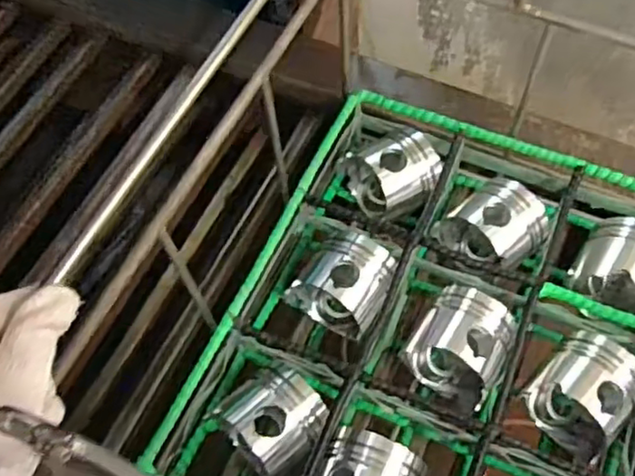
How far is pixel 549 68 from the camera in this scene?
1.285 metres

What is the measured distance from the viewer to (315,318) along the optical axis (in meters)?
0.683

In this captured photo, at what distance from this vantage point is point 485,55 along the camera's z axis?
1331 millimetres

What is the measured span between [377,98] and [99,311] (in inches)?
16.05

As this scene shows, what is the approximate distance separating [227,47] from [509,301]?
370 millimetres

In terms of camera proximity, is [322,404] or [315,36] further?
[315,36]

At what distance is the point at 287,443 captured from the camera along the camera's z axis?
57.2cm

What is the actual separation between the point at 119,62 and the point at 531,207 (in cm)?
65.3

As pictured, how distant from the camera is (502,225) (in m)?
0.649

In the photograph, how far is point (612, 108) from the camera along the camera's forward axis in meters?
1.254

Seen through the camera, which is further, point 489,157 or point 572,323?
point 489,157

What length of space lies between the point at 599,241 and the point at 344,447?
0.343 m

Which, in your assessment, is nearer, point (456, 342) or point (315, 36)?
point (456, 342)

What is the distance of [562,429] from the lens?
594 mm

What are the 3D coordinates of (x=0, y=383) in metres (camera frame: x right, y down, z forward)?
(-0.169, 0.078, 0.344)

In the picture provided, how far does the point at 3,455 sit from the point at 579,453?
0.495 metres

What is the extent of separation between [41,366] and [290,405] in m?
0.276

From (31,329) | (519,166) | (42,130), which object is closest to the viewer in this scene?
(31,329)

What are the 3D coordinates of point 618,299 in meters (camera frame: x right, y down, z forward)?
(0.334, 0.069, 0.686)

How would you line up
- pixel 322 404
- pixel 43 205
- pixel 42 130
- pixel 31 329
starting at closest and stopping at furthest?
pixel 31 329 → pixel 322 404 → pixel 43 205 → pixel 42 130

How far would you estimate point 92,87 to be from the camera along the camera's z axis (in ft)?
3.149

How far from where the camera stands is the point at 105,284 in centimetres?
76.7

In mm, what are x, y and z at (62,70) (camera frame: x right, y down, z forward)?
(-363, -239, 939)
